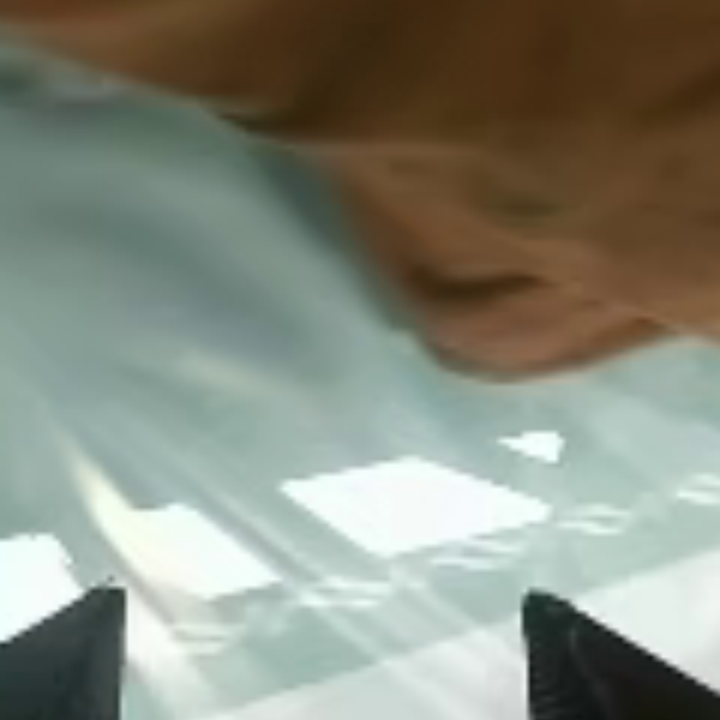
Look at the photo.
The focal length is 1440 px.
Estimate how far from the lens the point at column 399, row 717 is.

31.5 cm.

Estimate how far from the lens the point at column 621, row 609 is.

35.1 cm.

Estimate how far from the lens the point at column 243, row 441 is.

26.3 cm.

